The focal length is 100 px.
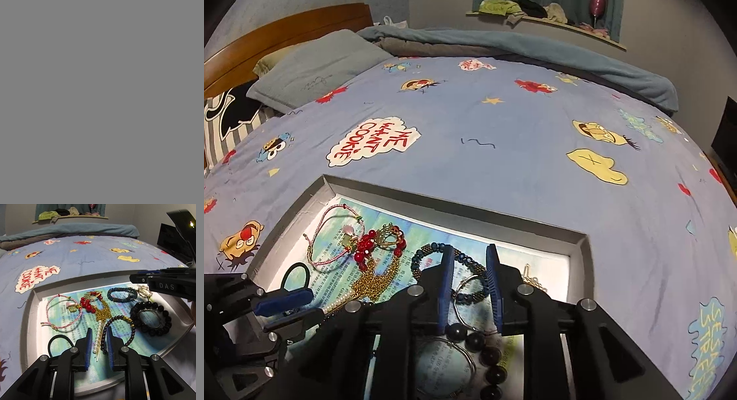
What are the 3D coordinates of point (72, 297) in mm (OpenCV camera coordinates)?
(-52, -8, 199)

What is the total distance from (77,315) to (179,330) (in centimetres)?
20.3

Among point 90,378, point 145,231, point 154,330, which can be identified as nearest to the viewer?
point 90,378

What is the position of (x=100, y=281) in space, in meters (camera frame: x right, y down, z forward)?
(0.004, -0.048, 0.224)

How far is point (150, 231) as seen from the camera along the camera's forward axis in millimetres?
1416

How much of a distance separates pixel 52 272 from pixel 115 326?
0.249 meters

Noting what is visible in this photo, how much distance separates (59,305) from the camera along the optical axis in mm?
186

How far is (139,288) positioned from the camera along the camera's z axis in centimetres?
23.4

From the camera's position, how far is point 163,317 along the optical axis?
17.1 cm

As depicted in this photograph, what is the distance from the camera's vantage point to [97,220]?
1678 millimetres

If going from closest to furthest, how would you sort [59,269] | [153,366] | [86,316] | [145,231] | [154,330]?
1. [153,366]
2. [154,330]
3. [86,316]
4. [59,269]
5. [145,231]

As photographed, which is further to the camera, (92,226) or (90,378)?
(92,226)

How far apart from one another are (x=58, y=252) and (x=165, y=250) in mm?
1659

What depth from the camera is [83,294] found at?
0.685 feet

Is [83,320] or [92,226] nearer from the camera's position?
[83,320]

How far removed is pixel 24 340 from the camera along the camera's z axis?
10.2 cm

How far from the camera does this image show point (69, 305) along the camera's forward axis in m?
0.183

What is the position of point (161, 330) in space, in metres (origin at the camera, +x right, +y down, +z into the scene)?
(0.108, 0.048, 0.139)

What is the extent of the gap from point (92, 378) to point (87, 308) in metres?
0.117

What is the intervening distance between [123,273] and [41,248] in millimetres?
591

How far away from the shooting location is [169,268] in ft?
0.478

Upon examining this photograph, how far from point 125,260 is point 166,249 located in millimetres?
1491

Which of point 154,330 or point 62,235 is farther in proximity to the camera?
point 62,235
